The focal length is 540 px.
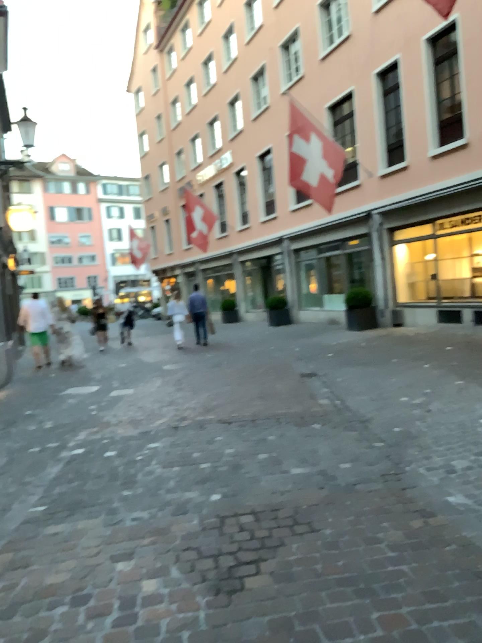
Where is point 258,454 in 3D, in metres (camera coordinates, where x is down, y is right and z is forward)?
(1.10, 0.15, 4.22)

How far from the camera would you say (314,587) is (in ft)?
7.48

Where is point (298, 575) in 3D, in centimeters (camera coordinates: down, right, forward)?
(116, 26, 239)

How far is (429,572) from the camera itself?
235 cm

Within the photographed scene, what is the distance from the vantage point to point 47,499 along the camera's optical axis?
3.61m

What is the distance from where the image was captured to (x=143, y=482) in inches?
148

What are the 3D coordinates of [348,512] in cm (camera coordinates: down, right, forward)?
(112, 61, 303)

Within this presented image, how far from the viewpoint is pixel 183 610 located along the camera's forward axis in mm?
2191

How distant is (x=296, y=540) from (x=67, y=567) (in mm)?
1139

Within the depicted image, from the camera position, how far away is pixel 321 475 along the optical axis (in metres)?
3.68

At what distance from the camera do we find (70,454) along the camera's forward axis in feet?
15.1

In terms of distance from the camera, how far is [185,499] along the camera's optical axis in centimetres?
339

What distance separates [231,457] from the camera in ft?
13.8

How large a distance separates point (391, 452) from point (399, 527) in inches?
51.2
